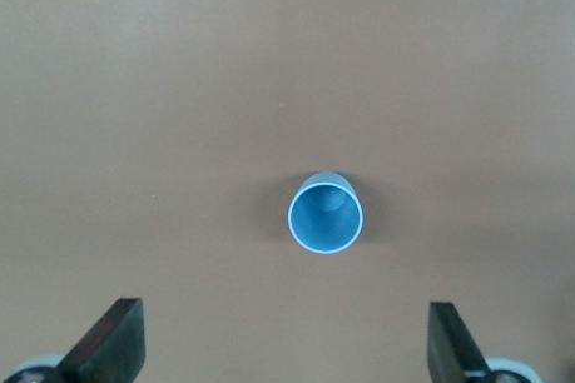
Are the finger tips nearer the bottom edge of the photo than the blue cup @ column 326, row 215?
yes

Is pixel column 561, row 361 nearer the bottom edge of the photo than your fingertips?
yes

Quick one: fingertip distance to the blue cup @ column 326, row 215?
431 millimeters

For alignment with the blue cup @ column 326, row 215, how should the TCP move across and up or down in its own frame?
right by 19 millimeters and down by 86 millimeters

